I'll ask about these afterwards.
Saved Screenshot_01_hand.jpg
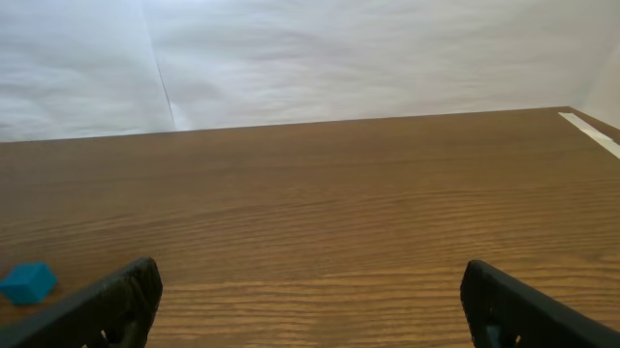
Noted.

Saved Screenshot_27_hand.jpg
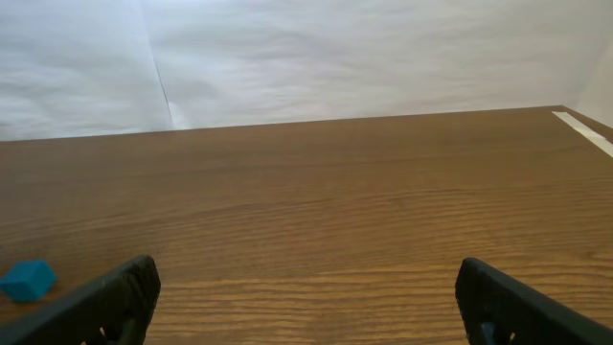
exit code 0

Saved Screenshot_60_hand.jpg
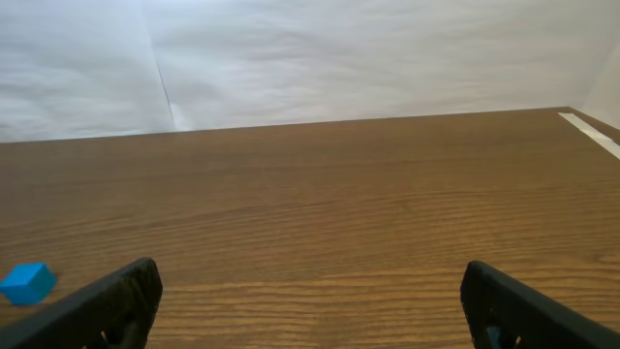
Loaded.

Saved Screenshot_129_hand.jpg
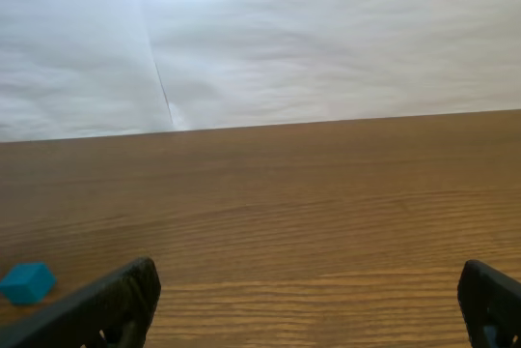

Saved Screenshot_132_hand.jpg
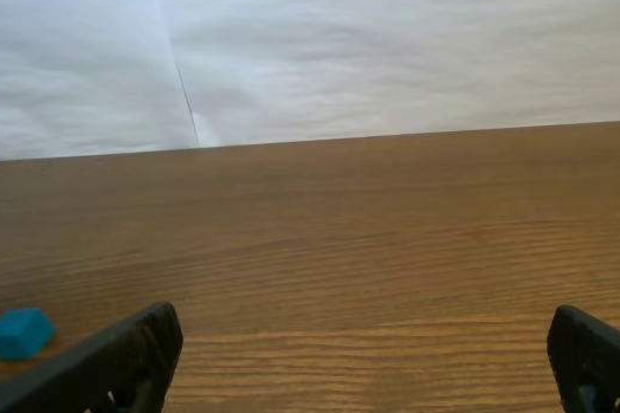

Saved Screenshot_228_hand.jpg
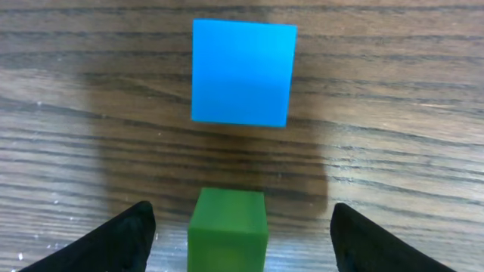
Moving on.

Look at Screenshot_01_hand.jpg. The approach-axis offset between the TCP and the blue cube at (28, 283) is 13.1 cm.
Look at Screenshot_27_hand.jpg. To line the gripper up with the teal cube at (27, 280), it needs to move 26.2 cm to the left.
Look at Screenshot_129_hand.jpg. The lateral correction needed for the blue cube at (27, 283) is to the left.
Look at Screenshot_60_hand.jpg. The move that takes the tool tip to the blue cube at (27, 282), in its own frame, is 26.2 cm to the left, 14.9 cm down and 13.2 cm forward.
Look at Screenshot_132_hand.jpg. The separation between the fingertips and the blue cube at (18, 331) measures 32.9 cm.
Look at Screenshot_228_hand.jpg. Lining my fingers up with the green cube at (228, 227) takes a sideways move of 0.4 cm to the left.
